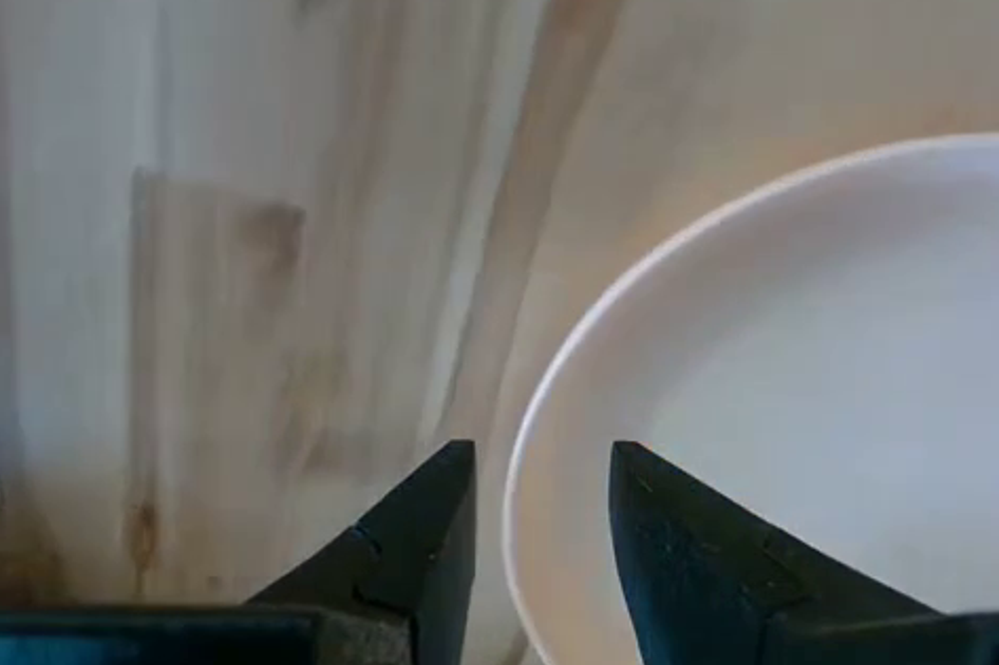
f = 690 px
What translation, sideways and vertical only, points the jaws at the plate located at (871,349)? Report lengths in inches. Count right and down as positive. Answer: [+3.2, -0.1]
